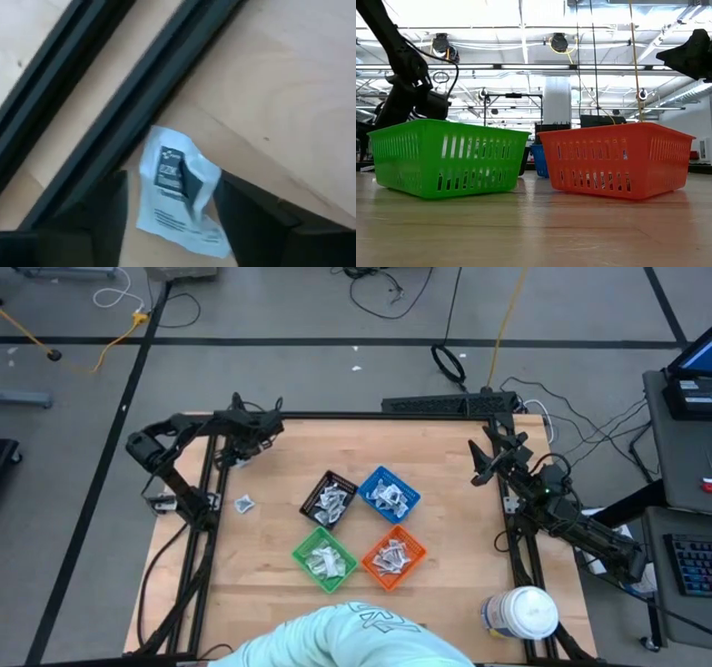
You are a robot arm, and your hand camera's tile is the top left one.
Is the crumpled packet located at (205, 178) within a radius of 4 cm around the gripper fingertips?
Yes.
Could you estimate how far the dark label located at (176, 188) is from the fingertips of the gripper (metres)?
~0.007 m.
